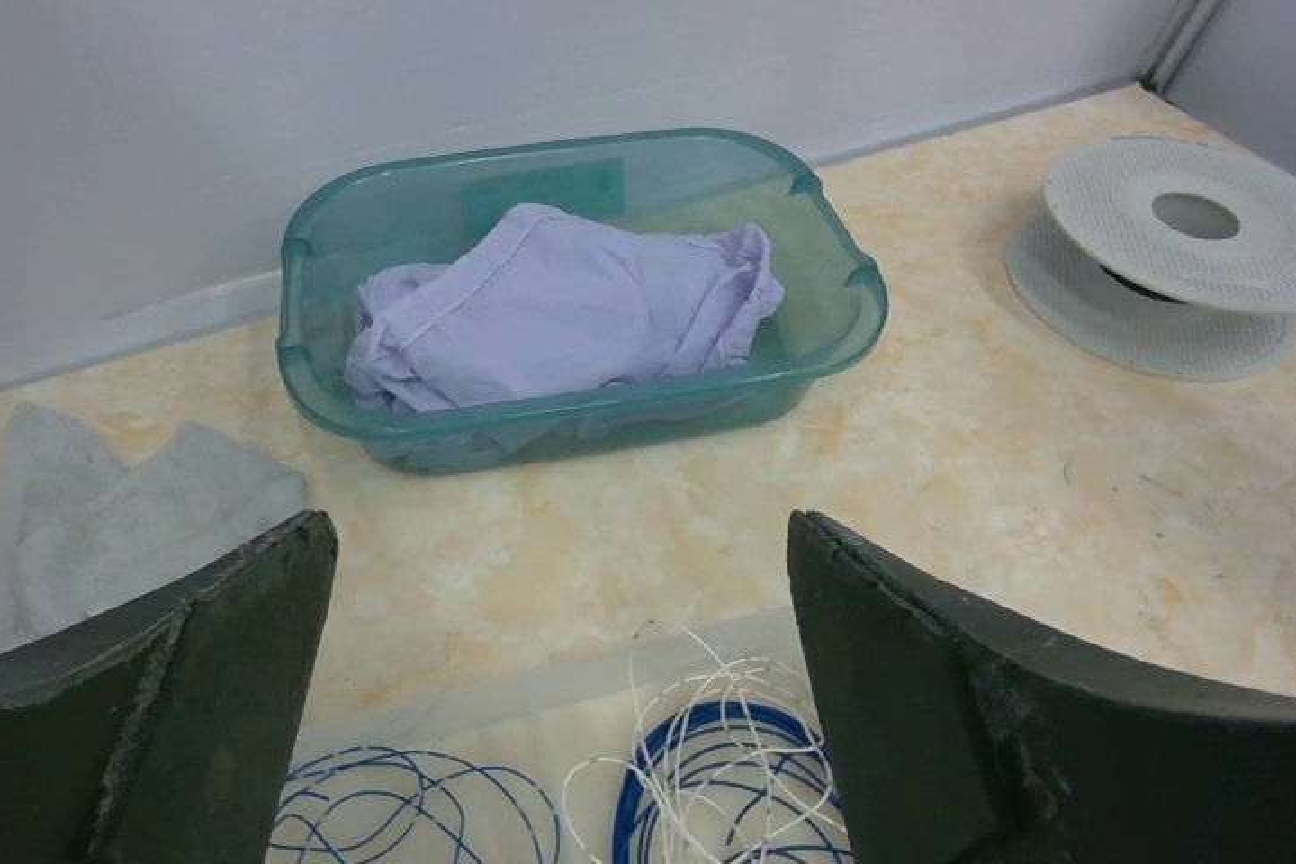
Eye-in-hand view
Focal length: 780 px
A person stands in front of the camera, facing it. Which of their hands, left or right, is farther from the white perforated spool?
right
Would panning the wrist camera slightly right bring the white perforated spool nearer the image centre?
yes
